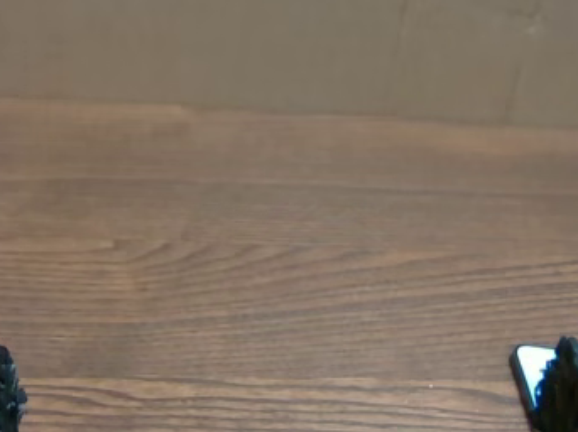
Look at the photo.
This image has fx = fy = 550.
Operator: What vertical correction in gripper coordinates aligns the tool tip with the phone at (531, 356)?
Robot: 158 millimetres down
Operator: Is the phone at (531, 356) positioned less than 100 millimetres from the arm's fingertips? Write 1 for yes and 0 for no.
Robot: 0
